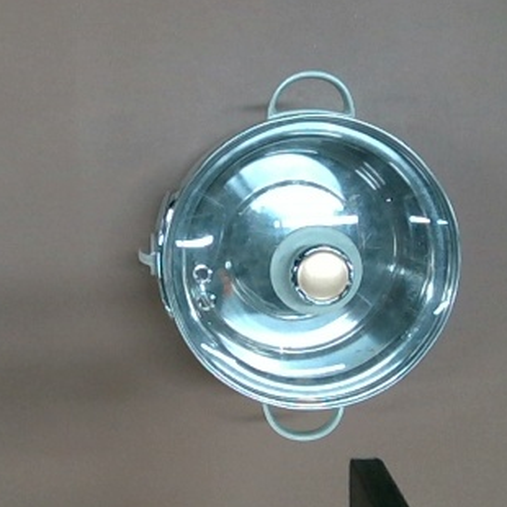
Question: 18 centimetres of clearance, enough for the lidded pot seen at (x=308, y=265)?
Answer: no

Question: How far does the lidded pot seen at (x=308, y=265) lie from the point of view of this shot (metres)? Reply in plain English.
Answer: The camera is separated from the lidded pot seen at (x=308, y=265) by 0.505 metres.

